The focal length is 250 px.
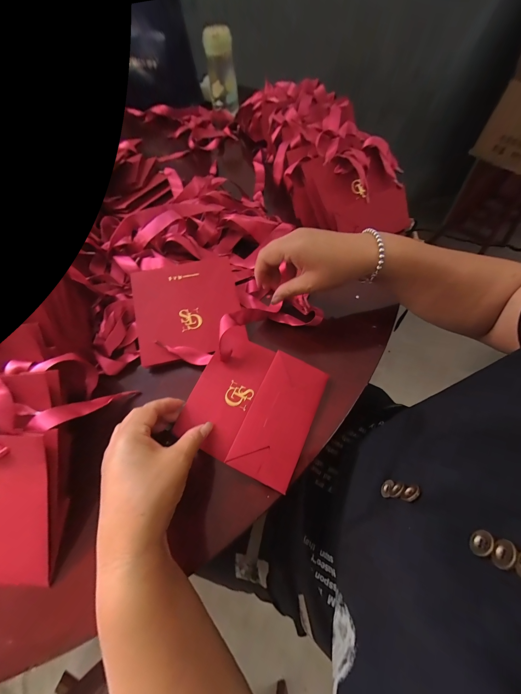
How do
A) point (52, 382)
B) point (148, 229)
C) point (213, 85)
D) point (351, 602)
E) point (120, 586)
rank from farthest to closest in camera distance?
1. point (213, 85)
2. point (148, 229)
3. point (52, 382)
4. point (351, 602)
5. point (120, 586)

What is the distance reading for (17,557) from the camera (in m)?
0.230

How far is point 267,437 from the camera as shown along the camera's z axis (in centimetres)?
26.7

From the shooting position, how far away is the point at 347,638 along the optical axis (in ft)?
0.635

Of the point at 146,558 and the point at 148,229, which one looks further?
the point at 148,229

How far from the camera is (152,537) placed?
0.176 meters

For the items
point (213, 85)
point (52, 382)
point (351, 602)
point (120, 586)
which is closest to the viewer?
point (120, 586)

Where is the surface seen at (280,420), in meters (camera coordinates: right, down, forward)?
(0.022, 0.082, 0.275)

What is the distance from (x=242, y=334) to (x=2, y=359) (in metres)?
0.260

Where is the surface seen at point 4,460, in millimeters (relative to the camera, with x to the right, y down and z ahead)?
(-235, 105, 228)

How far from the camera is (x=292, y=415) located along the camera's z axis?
0.279 m

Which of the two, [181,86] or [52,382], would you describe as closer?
[52,382]

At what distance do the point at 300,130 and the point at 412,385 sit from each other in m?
1.257

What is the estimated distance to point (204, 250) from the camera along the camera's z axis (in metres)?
0.389

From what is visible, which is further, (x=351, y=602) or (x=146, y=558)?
(x=351, y=602)

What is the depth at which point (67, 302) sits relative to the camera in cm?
30.5

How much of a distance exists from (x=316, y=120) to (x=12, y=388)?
2.085ft

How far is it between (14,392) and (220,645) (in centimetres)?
29.0

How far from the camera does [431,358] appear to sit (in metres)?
1.209

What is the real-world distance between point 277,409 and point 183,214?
335 millimetres

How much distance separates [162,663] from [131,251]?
0.451 meters

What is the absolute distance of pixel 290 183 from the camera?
1.463ft

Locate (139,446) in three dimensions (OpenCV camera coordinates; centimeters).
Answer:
(-10.1, 8.4, 20.8)
